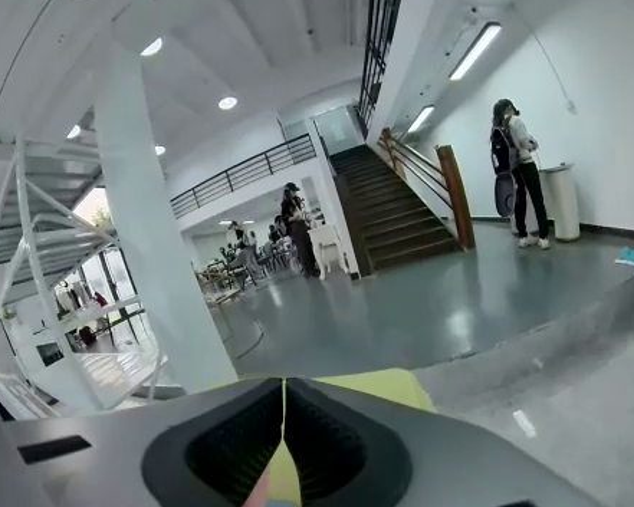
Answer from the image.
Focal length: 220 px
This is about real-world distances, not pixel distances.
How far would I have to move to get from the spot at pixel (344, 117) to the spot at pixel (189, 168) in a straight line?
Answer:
about 4.84 m
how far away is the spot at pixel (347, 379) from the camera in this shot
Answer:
about 0.52 m
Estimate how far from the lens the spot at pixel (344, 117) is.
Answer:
about 5.73 m
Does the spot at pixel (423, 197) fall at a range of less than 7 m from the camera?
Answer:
yep
